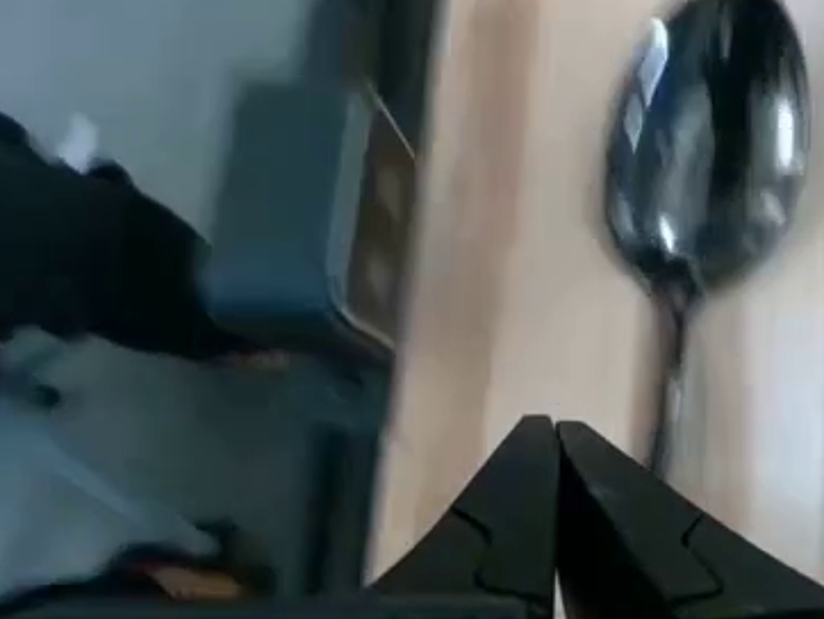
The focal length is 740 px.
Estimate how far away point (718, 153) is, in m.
0.153
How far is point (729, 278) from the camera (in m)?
0.164
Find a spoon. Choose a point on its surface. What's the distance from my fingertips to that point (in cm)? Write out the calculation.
Where the fingertips would meet: at (559, 453), depth ≈ 10.9 cm
Spoon: at (711, 126), depth ≈ 15.2 cm
Forward = object depth − fingertip depth = 15.2 − 10.9 = 4.3 cm
Right of the fingertips ≈ 3.5 cm
Down from the fingertips ≈ -6.0 cm
Straight-line distance = √(forward² + right² + down²) = √(4.3² + 3.5² + (-6.0)²) = 8.2 cm
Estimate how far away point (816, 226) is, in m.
0.172
